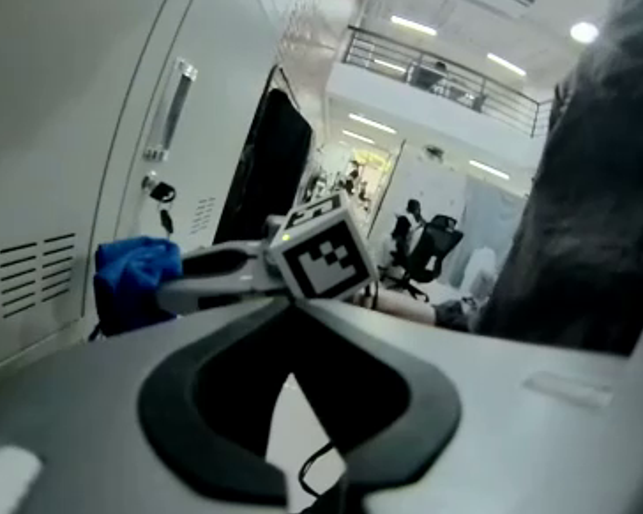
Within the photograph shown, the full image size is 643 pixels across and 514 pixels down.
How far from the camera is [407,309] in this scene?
0.842 ft

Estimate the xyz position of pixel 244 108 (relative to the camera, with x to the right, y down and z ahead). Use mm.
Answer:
(-129, -248, 388)

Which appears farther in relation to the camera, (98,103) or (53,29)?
(98,103)

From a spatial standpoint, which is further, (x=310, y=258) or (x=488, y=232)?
(x=488, y=232)

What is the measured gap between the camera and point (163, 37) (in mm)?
148

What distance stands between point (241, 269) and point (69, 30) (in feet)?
0.71

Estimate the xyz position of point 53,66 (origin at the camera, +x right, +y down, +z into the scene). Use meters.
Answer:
(-0.156, -0.099, 0.080)

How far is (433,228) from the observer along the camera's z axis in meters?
3.04

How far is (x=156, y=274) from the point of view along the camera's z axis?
0.647ft

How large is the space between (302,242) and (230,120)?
0.29m

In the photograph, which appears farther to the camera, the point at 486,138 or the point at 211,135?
the point at 486,138

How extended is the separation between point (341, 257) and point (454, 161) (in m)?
4.83

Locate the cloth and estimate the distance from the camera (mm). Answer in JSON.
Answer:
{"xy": [135, 279], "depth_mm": 186}

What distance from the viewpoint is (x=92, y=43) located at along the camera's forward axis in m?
0.09

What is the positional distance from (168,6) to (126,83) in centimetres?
7.8

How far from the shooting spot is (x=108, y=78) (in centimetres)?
12.3

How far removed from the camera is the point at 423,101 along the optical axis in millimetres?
3807

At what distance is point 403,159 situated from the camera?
12.032 ft
